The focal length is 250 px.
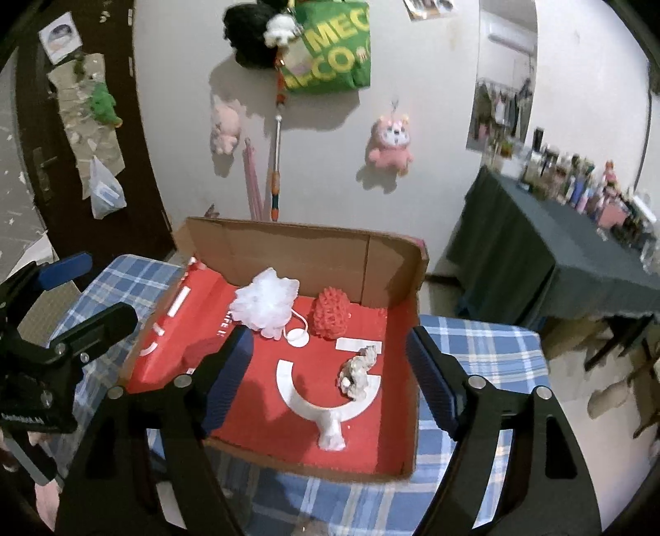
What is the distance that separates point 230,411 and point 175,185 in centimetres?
153.4

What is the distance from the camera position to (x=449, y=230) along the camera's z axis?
1.204 meters

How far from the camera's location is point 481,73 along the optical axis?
0.675m

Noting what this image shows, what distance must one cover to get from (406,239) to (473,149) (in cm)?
94.0

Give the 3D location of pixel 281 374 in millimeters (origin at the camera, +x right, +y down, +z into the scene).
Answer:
(-62, 148, 313)

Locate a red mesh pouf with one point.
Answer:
(330, 313)

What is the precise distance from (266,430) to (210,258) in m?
0.286

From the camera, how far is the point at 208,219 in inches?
13.72

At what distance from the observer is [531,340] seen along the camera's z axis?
0.324 m

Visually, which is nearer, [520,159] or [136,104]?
[520,159]

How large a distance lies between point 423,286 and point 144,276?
135.9cm

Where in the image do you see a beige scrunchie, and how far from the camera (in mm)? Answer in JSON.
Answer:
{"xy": [357, 373], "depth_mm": 280}

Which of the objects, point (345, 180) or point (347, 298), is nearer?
point (347, 298)

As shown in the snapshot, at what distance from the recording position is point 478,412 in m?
0.057

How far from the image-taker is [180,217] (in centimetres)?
152.0

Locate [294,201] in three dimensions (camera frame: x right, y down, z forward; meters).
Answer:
(-0.173, -0.318, 1.289)

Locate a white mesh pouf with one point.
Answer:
[265, 303]

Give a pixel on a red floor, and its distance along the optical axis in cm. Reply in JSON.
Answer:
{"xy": [364, 436], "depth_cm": 25.0}

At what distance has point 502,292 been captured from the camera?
69.8 cm

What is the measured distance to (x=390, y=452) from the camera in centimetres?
22.2

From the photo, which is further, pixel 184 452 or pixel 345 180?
pixel 345 180
